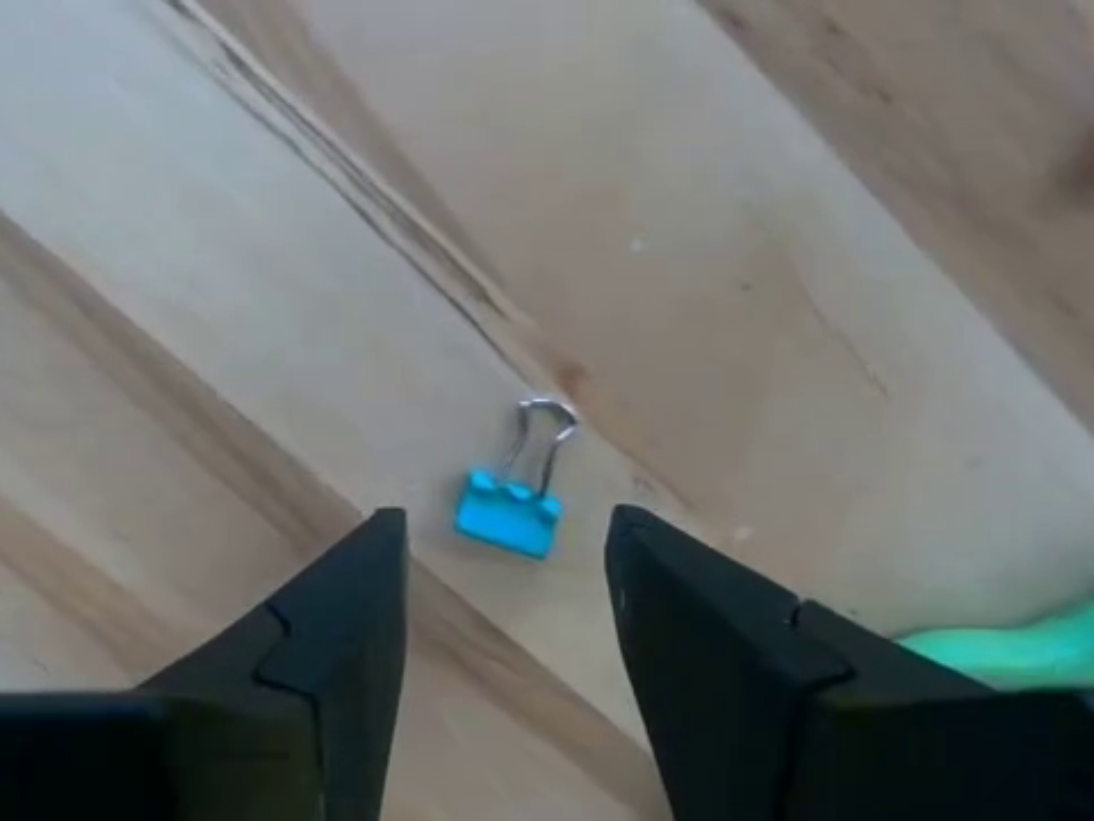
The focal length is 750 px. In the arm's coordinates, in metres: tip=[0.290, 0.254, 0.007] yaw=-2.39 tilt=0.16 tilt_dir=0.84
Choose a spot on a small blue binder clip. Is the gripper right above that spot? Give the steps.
Small blue binder clip: pixel (509, 514)
Spot straight below the gripper: (528, 495)
Gap right in the picture ≈ -0.003 m
Gap up in the picture ≈ -0.004 m
Picture right, in the arm's axes = (cos(yaw), sin(yaw)) = (cos(-2.39), sin(-2.39)) = (-0.731, -0.683)
Picture up, in the arm's axes = (-sin(yaw), cos(yaw)) = (0.683, -0.731)
Move = gap right × picture right + gap up × picture up = -0.003 × (-0.731, -0.683) + (-0.004) × (0.683, -0.731) = (-0.001, 0.005) m
Goal = tip + move = (0.290, 0.254) + (-0.001, 0.005) = (0.289, 0.259) m
Distance to move = √((-0.001)² + 0.005²) = 0.005 m
Lined up (within 0.02 m)? 0.005 < 0.02, so yes
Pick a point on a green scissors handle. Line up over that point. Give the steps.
Green scissors handle: pixel (1074, 639)
Spot straight below the gripper: (528, 495)
Gap right in the picture ≈ 0.089 m
Gap up in the picture ≈ -0.020 m
Picture right, in the arm's axes = (cos(yaw), sin(yaw)) = (cos(-2.39), sin(-2.39)) = (-0.731, -0.683)
Picture up, in the arm's axes = (-sin(yaw), cos(yaw)) = (0.683, -0.731)
Move = gap right × picture right + gap up × picture up = 0.089 × (-0.731, -0.683) + (-0.020) × (0.683, -0.731) = (-0.079, -0.046) m
Goal = tip + move = (0.290, 0.254) + (-0.079, -0.046) = (0.211, 0.208) m
Distance to move = √((-0.079)² + (-0.046)²) = 0.091 m
Lined up before the move (within 0.02 m)? 0.091 ≥ 0.02, so no
